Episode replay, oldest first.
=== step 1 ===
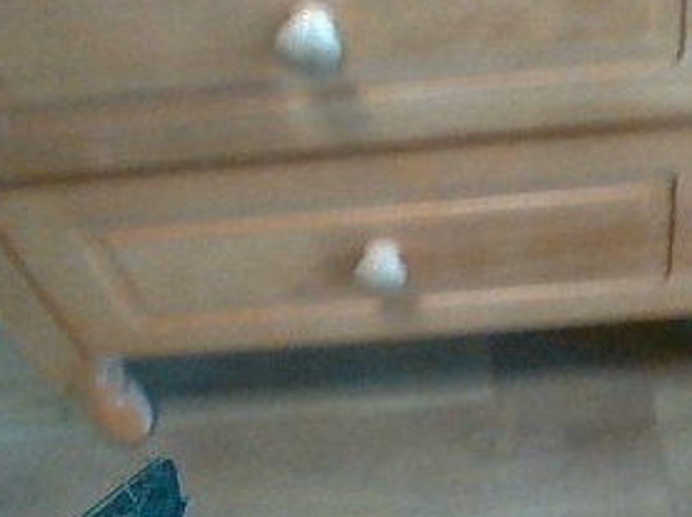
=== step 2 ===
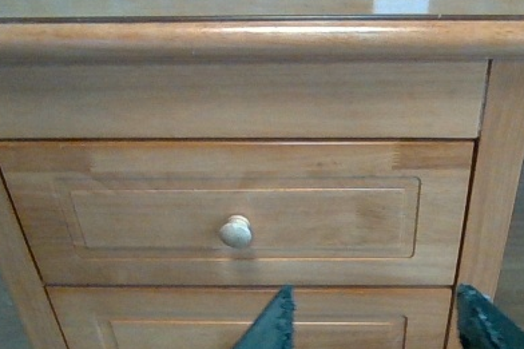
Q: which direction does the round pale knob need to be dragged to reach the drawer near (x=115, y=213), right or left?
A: left
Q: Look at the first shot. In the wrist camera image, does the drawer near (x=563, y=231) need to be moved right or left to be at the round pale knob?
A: left
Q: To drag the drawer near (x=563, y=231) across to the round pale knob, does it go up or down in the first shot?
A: up
